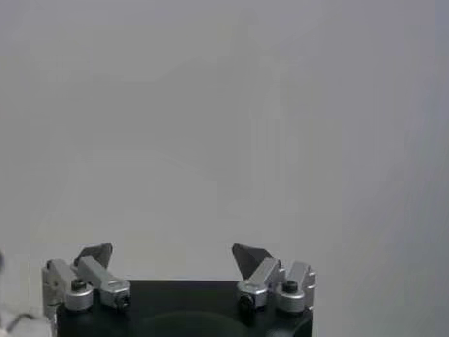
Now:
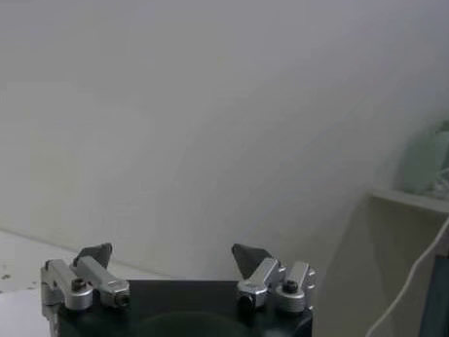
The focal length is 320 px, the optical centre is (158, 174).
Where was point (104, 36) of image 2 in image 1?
[221, 143]
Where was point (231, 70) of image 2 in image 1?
[382, 147]
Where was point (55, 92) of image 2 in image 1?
[180, 208]
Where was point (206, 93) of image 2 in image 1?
[354, 179]
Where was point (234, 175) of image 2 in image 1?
[418, 276]
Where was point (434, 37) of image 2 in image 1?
out of view
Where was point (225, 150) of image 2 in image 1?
[396, 245]
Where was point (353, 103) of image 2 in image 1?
out of view
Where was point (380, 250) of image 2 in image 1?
out of view
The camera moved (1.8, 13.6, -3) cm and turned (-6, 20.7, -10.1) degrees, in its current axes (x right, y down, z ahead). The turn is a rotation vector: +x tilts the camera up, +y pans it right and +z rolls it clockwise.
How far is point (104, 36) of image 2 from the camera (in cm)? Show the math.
Match in image 1: (221, 143)
Lens distortion: small
Corrected for the turn = (221, 143) rotated by (6, -20.7, 10.1) degrees = (112, 110)
Disparity in y = 110 − 36 = 74 px
Pixels from centre = 110 − 174 = -64 px
Depth = (focal length × move down − pixels from centre × move ahead) ÷ disparity = (320 × 13.6 − (-64) × (-3)) ÷ 74 = (4352 − 192) ÷ 74 = 4160 ÷ 74 = 56.2 cm
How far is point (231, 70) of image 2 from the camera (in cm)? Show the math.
Match in image 1: (382, 147)
Lens distortion: small
Corrected for the turn = (382, 147) rotated by (6, -20.7, 10.1) degrees = (245, 144)
Disparity in y = 144 − 70 = 74 px
Pixels from centre = 144 − 174 = -30 px
Depth = (focal length × move down − pixels from centre × move ahead) ÷ disparity = (320 × 13.6 − (-30) × (-3)) ÷ 74 = (4352 − 90) ÷ 74 = 4262 ÷ 74 = 57.6 cm
